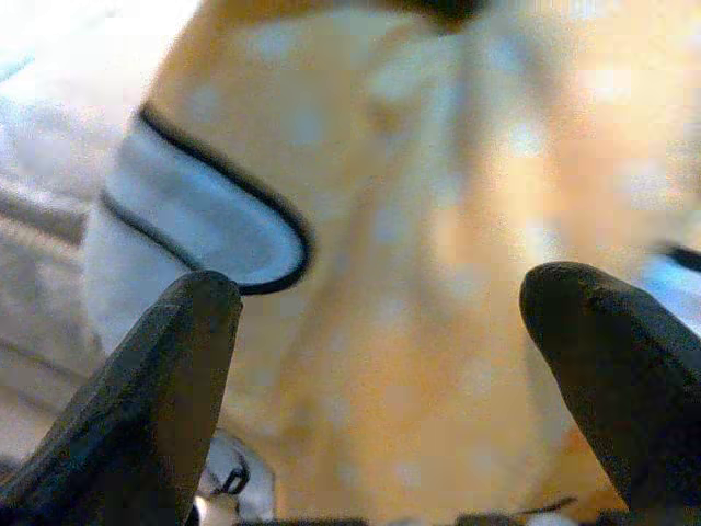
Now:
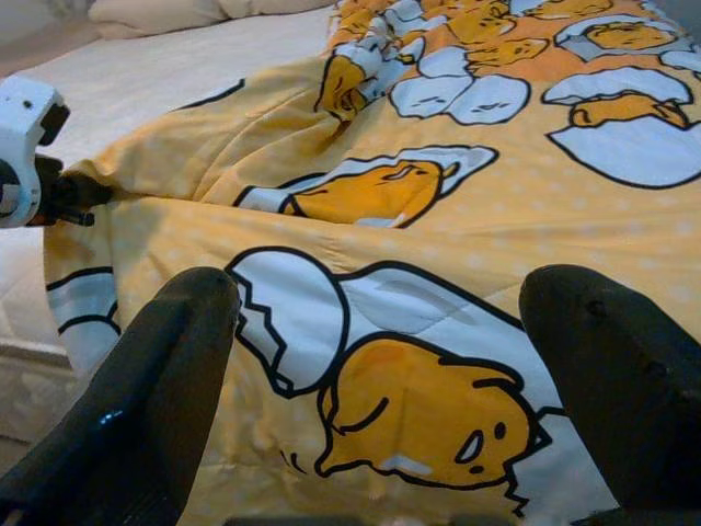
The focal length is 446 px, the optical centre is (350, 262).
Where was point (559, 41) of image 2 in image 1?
out of view
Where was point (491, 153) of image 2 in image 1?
out of view
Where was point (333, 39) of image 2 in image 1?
out of view
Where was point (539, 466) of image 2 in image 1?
out of view
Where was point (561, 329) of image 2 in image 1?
on the gripper
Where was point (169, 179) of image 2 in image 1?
out of view
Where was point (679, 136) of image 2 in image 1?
out of view
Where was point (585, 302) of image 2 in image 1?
on the gripper
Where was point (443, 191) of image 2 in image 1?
out of view
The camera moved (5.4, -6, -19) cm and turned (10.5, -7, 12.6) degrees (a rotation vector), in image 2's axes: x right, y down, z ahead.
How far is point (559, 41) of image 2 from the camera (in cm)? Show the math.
Same point in image 1: out of view, so can't triangulate
Depth: about 63.1 cm
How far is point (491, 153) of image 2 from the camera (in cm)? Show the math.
Same point in image 1: out of view, so can't triangulate
Depth: about 42.1 cm
